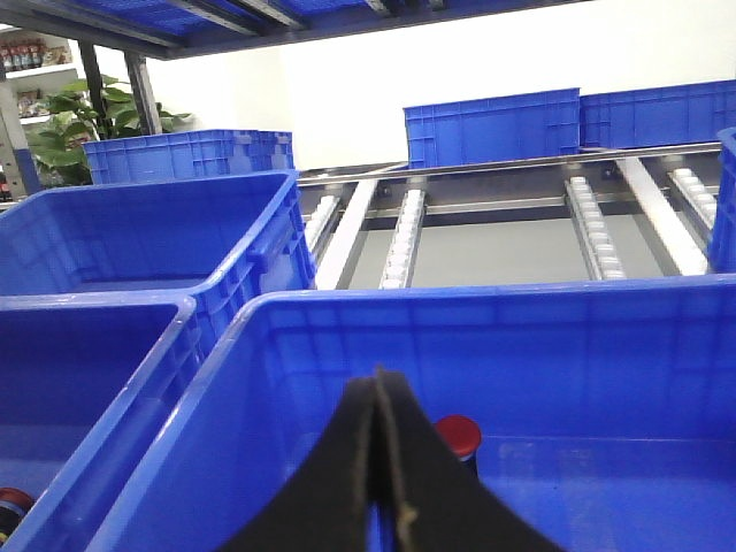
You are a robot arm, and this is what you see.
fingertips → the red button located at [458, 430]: 348 millimeters.
